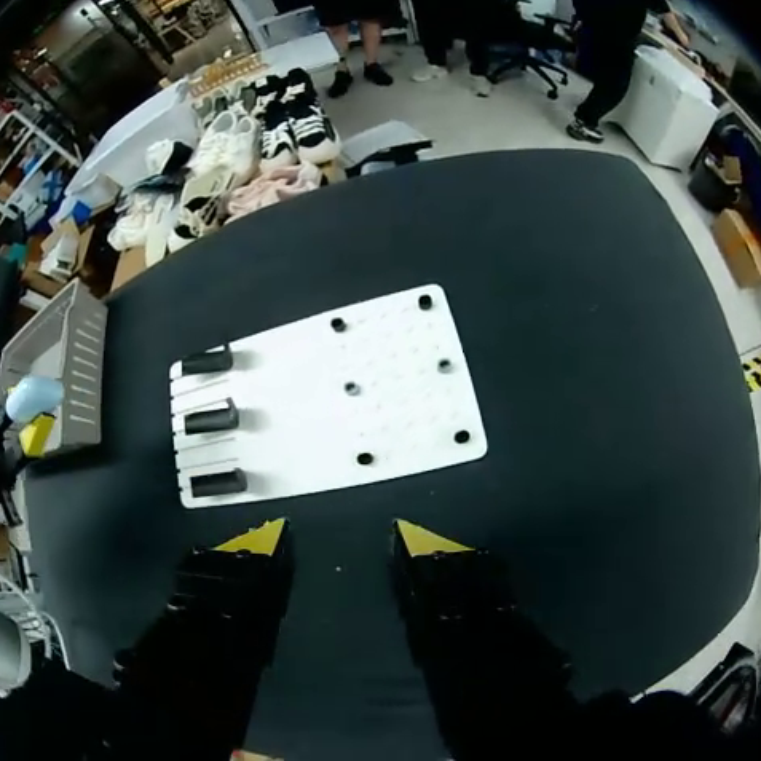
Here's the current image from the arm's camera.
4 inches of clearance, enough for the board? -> no
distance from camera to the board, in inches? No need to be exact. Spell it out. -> twelve inches
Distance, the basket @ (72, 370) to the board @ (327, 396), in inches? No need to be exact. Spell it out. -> fourteen inches
